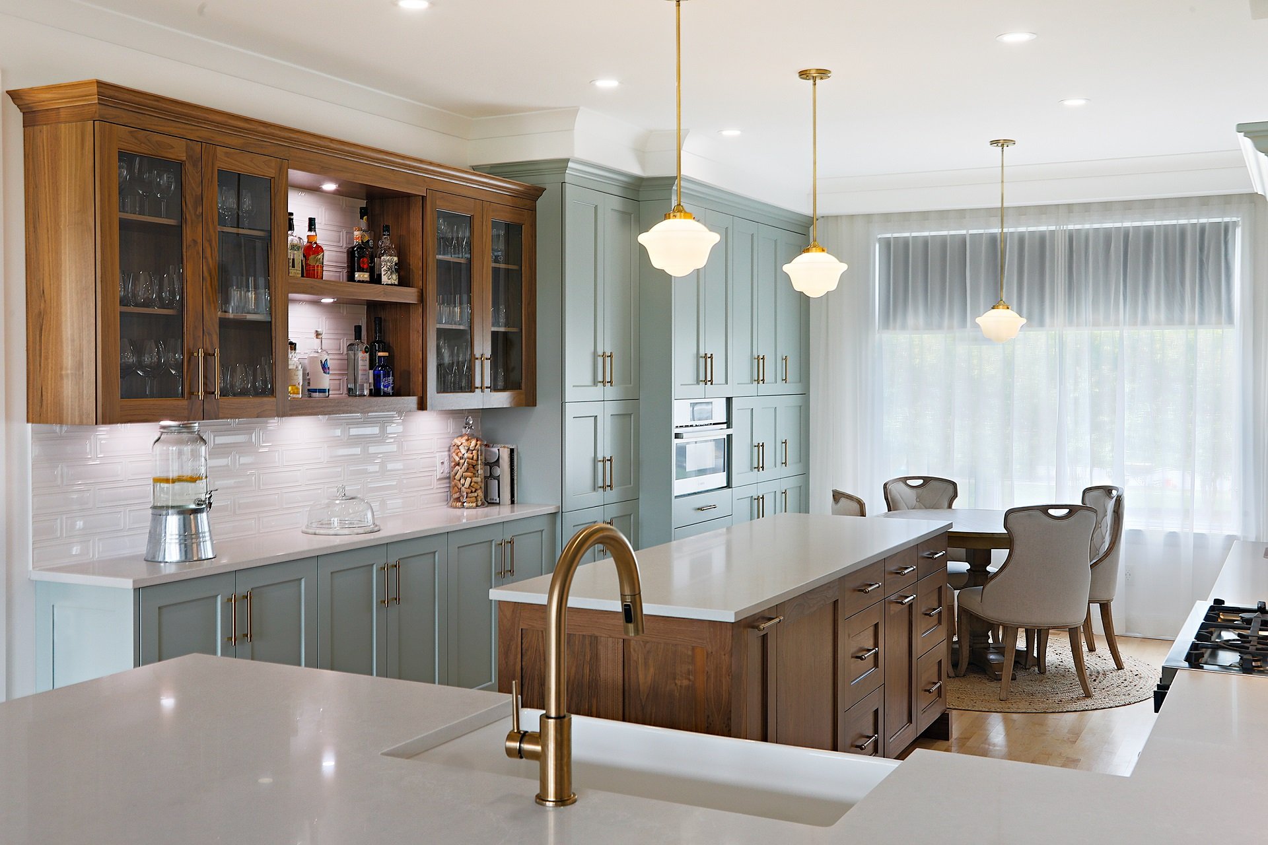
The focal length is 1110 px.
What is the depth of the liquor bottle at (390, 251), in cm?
459.0
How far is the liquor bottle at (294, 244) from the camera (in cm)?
422.3
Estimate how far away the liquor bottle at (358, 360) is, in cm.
461.7
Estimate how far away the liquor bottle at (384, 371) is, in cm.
466.0
